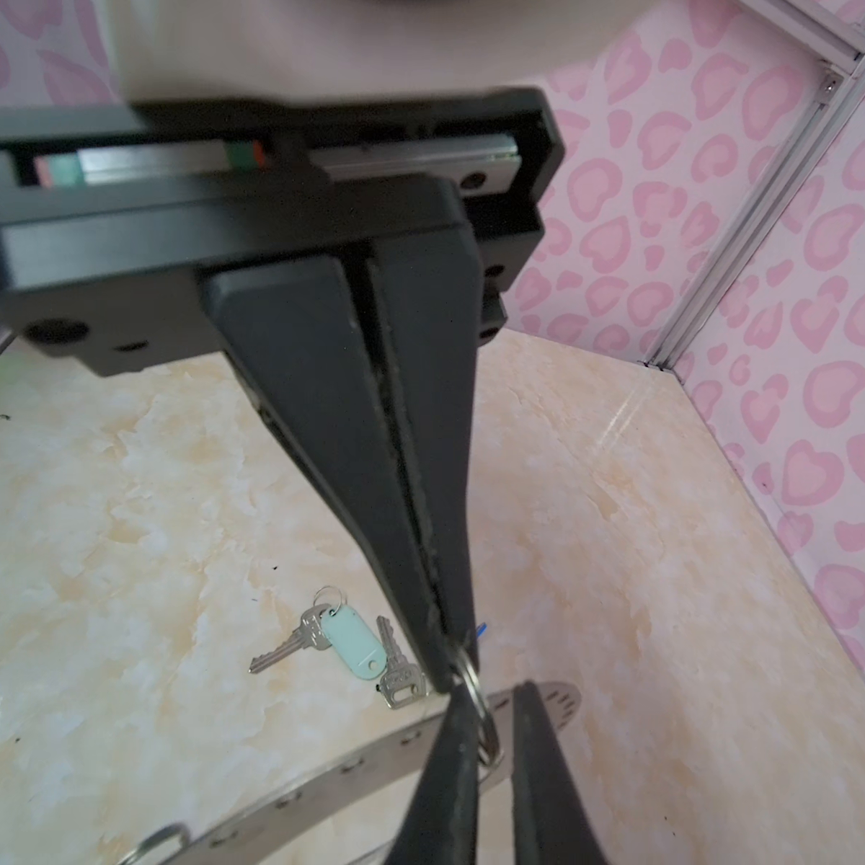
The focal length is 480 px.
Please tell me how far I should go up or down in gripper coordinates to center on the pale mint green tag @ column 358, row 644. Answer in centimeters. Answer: Down by 15.0 centimeters
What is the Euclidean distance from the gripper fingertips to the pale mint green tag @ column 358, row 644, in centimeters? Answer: About 22.7 centimeters
